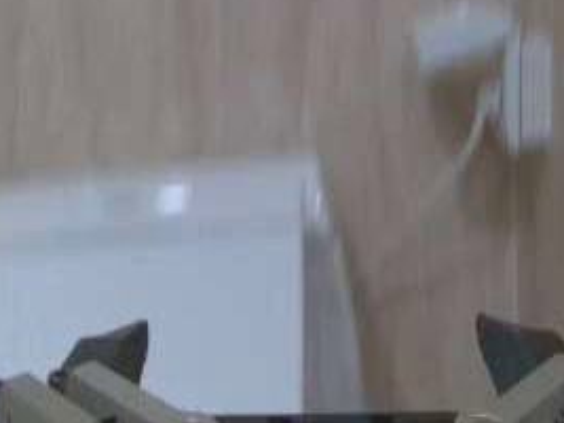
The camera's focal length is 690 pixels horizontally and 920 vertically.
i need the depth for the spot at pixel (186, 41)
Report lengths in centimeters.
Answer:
84.6
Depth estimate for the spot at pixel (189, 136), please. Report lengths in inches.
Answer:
33.9
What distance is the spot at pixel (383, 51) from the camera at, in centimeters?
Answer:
84.6
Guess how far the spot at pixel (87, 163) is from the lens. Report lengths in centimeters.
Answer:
85.9
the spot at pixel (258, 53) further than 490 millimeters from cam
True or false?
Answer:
true
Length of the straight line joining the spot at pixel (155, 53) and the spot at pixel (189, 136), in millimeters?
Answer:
89
